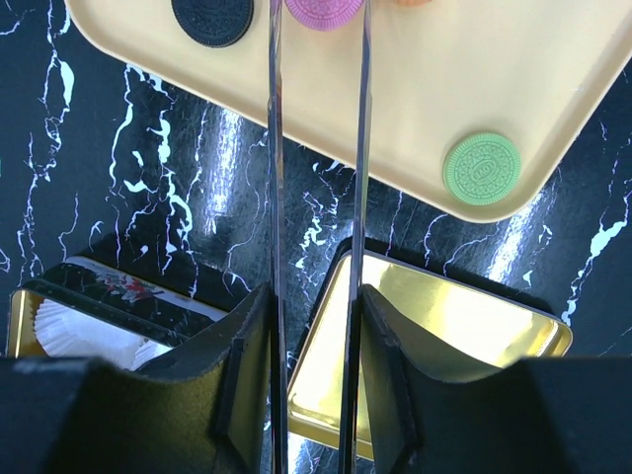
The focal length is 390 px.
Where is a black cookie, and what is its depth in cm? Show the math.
Location: (215, 24)
Edge pixels: (179, 23), (250, 23)
Size in pixels = 250 − 179 = 71 px
Real size ≈ 4.2 cm
Distance = focal length × real size / size in pixels = 390 × 4.2 / 71 = 23.1 cm
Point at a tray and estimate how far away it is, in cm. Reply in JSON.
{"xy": [523, 69], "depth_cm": 22.1}
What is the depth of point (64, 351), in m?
0.30
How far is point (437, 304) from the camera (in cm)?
28.2
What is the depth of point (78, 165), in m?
0.27
